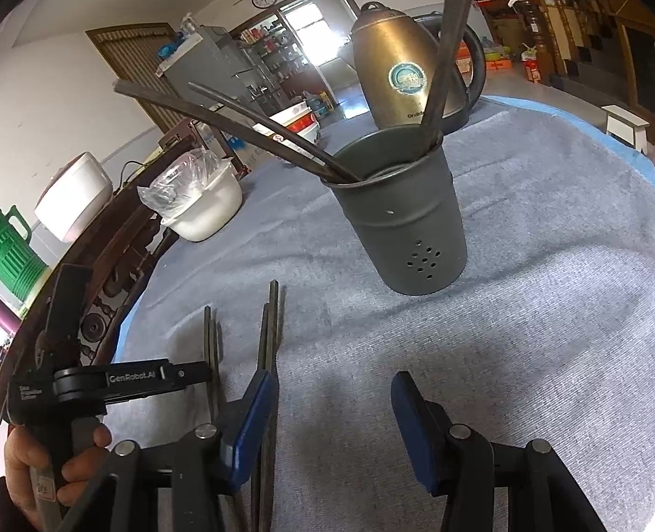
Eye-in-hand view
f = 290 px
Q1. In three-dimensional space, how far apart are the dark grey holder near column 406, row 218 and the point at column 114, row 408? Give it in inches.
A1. 17.4

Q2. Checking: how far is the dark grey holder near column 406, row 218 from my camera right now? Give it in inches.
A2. 6.1

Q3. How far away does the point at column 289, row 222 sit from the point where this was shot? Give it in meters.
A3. 0.384

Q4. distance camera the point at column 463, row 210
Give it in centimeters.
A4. 24.1

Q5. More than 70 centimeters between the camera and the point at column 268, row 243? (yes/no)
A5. no

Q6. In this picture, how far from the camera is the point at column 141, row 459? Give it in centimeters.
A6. 5.7

